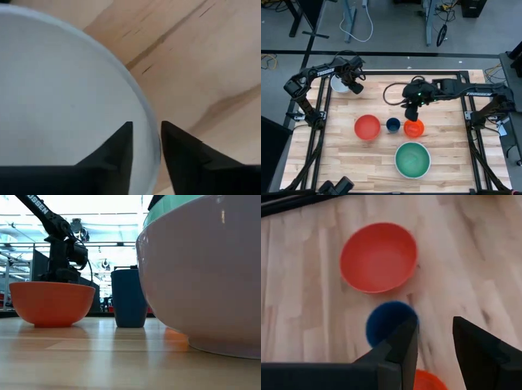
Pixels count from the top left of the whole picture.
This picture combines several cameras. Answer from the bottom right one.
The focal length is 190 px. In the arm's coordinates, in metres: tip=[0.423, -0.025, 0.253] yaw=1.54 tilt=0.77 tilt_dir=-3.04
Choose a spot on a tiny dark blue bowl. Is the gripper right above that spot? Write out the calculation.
Tiny dark blue bowl: at (389, 321)
Going straight down, the gripper lands at: (441, 357)
Offset right in the picture ≈ -0.082 m
Offset up in the picture ≈ 0.053 m
Picture right, in the arm's axes = (cos(yaw), sin(yaw)) = (cos(1.54), sin(1.54)) = (0.031, 1.000)
Picture up, in the arm's axes = (-sin(yaw), cos(yaw)) = (-1.000, 0.031)
Move = offset right × picture right + offset up × picture up = -0.082 × (0.031, 1.000) + 0.053 × (-1.000, 0.031) = (-0.056, -0.080) m
New position = tip + move = (0.423, -0.025) + (-0.056, -0.080) = (0.367, -0.105) m
Distance to move = √((-0.056)² + (-0.080)²) = 0.098 m
Lined up (within 0.02 m)? 0.098 ≥ 0.02, so no
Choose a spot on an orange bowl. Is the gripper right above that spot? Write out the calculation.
Orange bowl: at (428, 386)
Going straight down, the gripper lands at: (441, 357)
Offset right in the picture ≈ -0.025 m
Offset up in the picture ≈ -0.047 m
Picture right, in the arm's axes = (cos(yaw), sin(yaw)) = (cos(1.54), sin(1.54)) = (0.031, 1.000)
Picture up, in the arm's axes = (-sin(yaw), cos(yaw)) = (-1.000, 0.031)
Move = offset right × picture right + offset up × picture up = -0.025 × (0.031, 1.000) + (-0.047) × (-1.000, 0.031) = (0.046, -0.026) m
New position = tip + move = (0.423, -0.025) + (0.046, -0.026) = (0.469, -0.051) m
Distance to move = √(0.046² + (-0.026)²) = 0.053 m
Lined up (within 0.02 m)? 0.053 ≥ 0.02, so no
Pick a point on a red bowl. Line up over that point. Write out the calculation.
Red bowl: at (379, 257)
Going straight down, the gripper lands at: (441, 357)
Offset right in the picture ≈ -0.122 m
Offset up in the picture ≈ 0.204 m
Picture right, in the arm's axes = (cos(yaw), sin(yaw)) = (cos(1.54), sin(1.54)) = (0.031, 1.000)
Picture up, in the arm's axes = (-sin(yaw), cos(yaw)) = (-1.000, 0.031)
Move = offset right × picture right + offset up × picture up = -0.122 × (0.031, 1.000) + 0.204 × (-1.000, 0.031) = (-0.208, -0.116) m
New position = tip + move = (0.423, -0.025) + (-0.208, -0.116) = (0.215, -0.141) m
Distance to move = √((-0.208)² + (-0.116)²) = 0.238 m
Lined up to begin with (within 0.02 m)? 0.238 ≥ 0.02, so no
